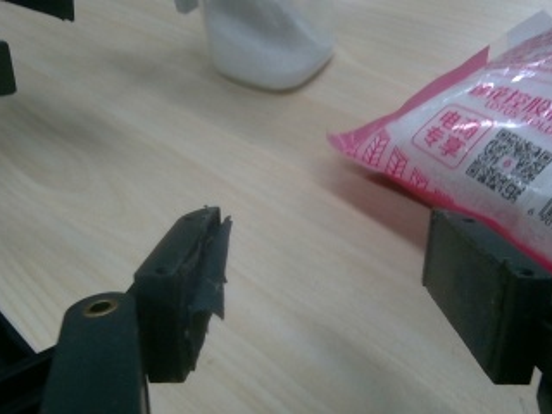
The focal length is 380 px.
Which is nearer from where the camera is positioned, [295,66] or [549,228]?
[549,228]

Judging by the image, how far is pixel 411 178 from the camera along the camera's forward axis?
0.16 m

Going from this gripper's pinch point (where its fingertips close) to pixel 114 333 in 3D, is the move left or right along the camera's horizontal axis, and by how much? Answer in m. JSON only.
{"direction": "left", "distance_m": 0.034}

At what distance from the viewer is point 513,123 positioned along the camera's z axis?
5.41 inches

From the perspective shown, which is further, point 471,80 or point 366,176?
point 366,176

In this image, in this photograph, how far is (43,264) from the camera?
0.581 feet

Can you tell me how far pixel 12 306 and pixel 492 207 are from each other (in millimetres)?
202

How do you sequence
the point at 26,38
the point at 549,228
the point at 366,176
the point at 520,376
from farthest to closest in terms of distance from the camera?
the point at 26,38 → the point at 366,176 → the point at 549,228 → the point at 520,376

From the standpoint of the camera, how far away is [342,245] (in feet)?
0.55

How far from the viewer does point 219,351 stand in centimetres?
14.5

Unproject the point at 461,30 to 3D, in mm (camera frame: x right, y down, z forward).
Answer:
(136, -130, 269)

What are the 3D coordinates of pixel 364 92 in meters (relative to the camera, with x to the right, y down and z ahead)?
(0.056, -0.072, 0.234)

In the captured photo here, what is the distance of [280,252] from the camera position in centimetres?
16.9

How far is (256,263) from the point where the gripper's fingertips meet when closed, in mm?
62

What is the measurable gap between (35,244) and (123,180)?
0.05 metres

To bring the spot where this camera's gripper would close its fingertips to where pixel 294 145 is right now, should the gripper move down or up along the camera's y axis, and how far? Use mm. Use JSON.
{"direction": "up", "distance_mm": 41}

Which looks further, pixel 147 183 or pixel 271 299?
pixel 147 183

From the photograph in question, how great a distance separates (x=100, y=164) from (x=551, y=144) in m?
0.21

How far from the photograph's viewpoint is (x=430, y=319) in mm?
144

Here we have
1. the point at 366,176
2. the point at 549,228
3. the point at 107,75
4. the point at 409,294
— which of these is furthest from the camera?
the point at 107,75

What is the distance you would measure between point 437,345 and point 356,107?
0.14 meters

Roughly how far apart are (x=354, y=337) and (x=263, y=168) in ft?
0.33

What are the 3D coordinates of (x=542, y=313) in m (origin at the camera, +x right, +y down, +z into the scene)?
(0.048, 0.019, 0.065)

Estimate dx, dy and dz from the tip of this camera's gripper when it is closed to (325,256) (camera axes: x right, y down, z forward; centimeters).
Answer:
(0.9, 1.5, 5.4)

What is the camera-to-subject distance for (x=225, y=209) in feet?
0.61

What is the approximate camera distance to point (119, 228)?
0.19m

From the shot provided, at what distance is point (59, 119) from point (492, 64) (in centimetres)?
25.0
